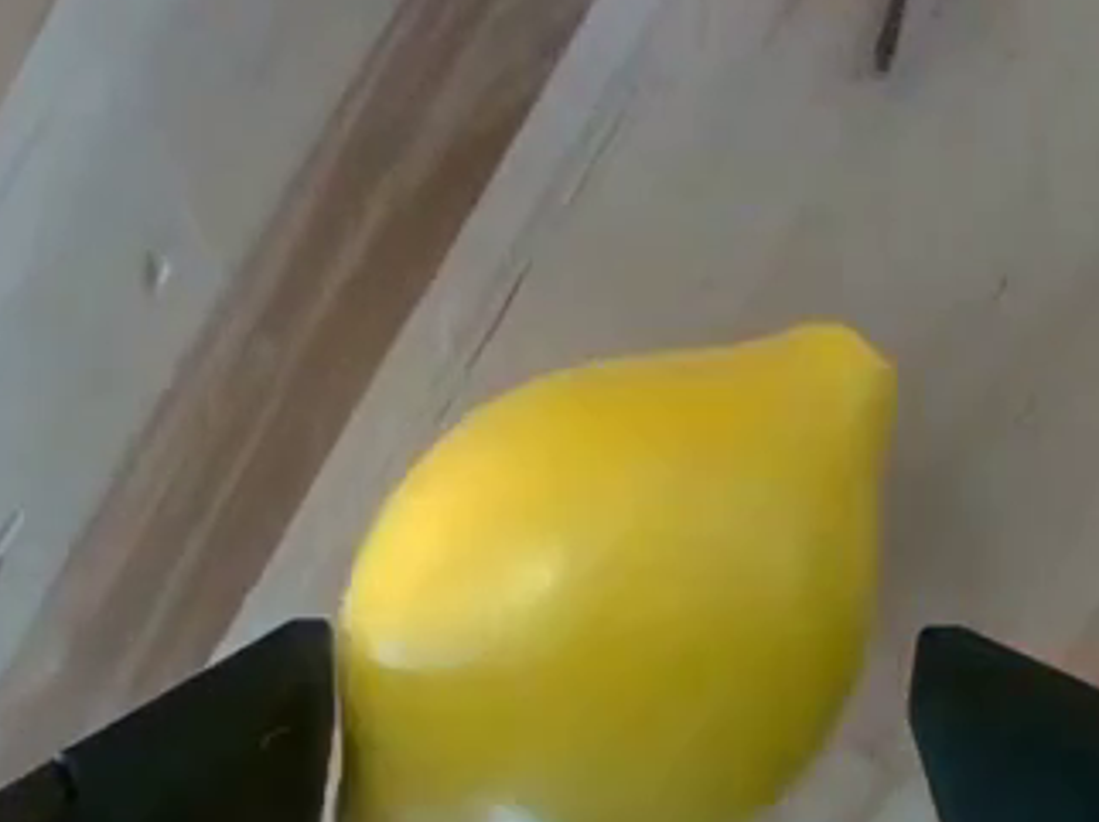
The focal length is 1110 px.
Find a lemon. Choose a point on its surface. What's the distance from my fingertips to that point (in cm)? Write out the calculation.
Where the fingertips would meet: pixel (625, 692), depth ≈ 11.0 cm
Lemon: pixel (598, 615), depth ≈ 8.3 cm
Ahead = object depth − fingertip depth = 8.3 − 11.0 = -2.7 cm
Right of the fingertips ≈ -0.4 cm
Down from the fingertips ≈ -1.0 cm
Distance = √(ahead² + right² + down²) = √((-2.7)² + (-0.4)² + (-1.0)²) = 2.9 cm
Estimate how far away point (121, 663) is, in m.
0.119
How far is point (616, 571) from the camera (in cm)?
8.3
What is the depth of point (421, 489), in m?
0.091
